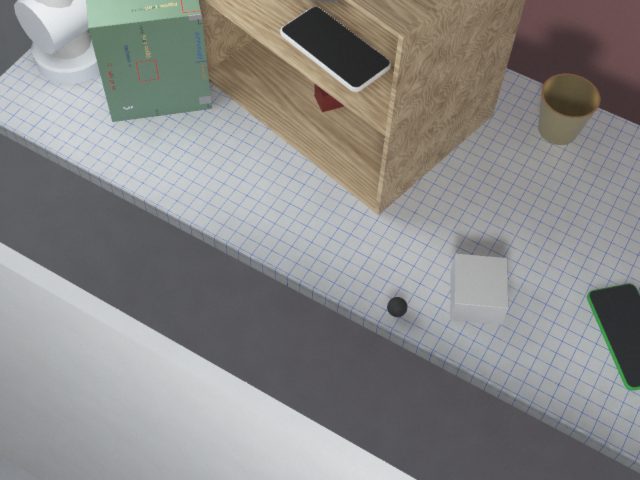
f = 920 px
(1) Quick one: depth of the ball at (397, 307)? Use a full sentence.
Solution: The z-distance from the camera to the ball at (397, 307) is 1.27 m.
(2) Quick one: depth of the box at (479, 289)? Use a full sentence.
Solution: The z-distance from the camera to the box at (479, 289) is 1.26 m.
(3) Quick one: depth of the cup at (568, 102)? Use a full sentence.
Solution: The z-distance from the camera to the cup at (568, 102) is 1.47 m.
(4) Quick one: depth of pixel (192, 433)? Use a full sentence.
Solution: The z-distance from the camera to pixel (192, 433) is 1.09 m.
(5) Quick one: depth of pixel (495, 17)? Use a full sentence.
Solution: The z-distance from the camera to pixel (495, 17) is 1.24 m.
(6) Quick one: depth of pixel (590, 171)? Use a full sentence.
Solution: The z-distance from the camera to pixel (590, 171) is 1.43 m.
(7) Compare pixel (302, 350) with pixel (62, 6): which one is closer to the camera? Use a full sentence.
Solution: In the depth comparison of pixel (302, 350) and pixel (62, 6), the closer one is pixel (62, 6).
